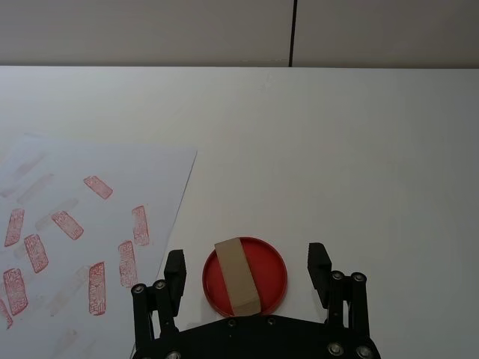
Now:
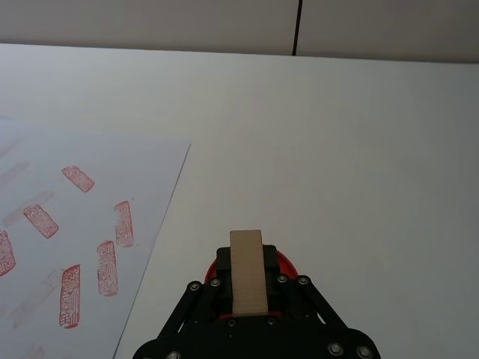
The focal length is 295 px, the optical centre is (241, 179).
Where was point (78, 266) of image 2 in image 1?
[102, 263]
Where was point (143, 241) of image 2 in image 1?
[158, 240]
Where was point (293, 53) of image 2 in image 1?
[290, 64]
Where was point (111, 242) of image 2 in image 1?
[130, 242]
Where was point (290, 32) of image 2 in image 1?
[286, 45]
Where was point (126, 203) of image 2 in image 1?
[142, 207]
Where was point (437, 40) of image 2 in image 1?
[424, 46]
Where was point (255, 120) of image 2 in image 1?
[255, 128]
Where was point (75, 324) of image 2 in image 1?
[103, 312]
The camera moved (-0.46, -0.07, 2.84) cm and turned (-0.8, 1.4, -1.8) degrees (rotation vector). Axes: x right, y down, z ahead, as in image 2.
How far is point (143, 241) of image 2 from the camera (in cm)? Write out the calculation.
In image 1: (158, 240)
Lens distortion: small
Without the rotation = (158, 240) rotated by (0.8, -1.4, 1.8) degrees = (149, 233)
Disparity in y = 233 - 241 = -8 px, too small to triangulate
Estimated depth: about 22.3 cm
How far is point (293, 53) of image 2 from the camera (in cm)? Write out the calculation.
In image 1: (290, 64)
Lens distortion: small
Without the rotation = (290, 64) rotated by (0.8, -1.4, 1.8) degrees = (287, 61)
Disparity in y = 61 - 53 = 8 px, too small to triangulate
Estimated depth: about 41.3 cm
